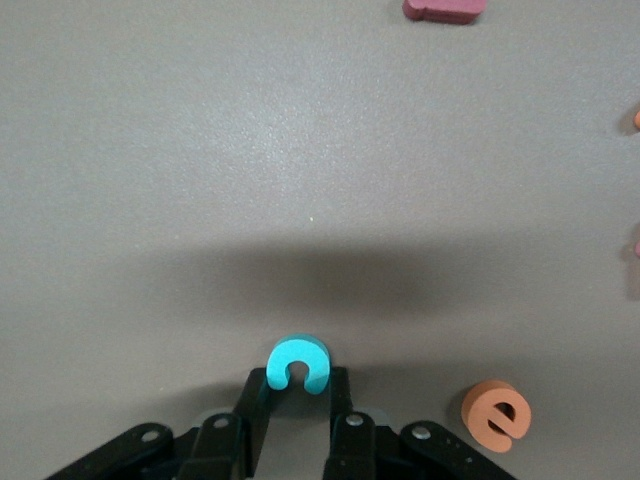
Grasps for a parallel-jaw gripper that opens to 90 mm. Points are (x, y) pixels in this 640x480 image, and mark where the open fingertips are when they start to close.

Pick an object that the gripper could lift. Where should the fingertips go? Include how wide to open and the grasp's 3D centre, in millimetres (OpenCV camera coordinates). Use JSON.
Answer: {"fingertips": [[448, 449], [537, 373]], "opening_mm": 47, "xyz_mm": [69, 68, 155]}

